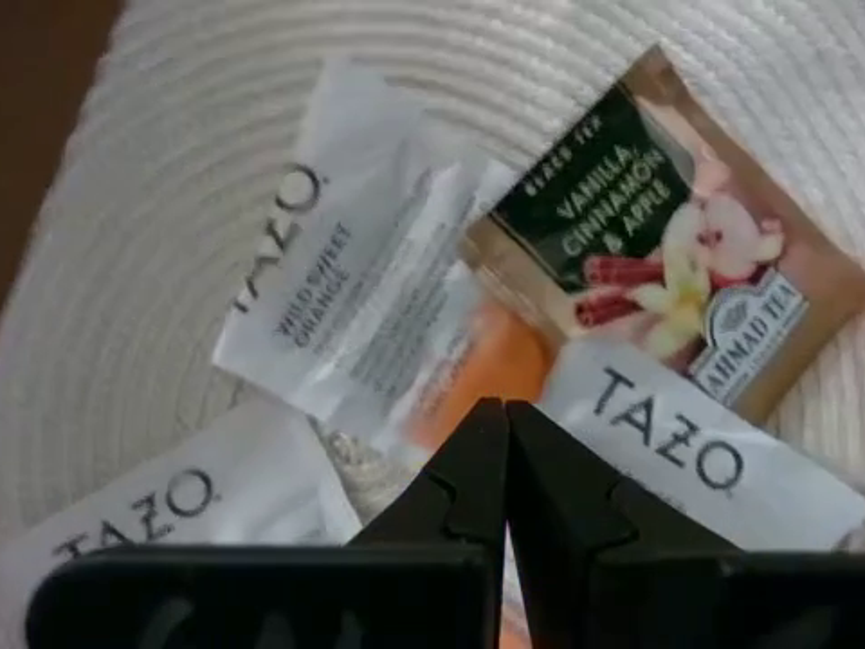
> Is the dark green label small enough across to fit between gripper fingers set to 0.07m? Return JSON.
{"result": true}
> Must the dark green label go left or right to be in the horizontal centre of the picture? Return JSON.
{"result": "left"}
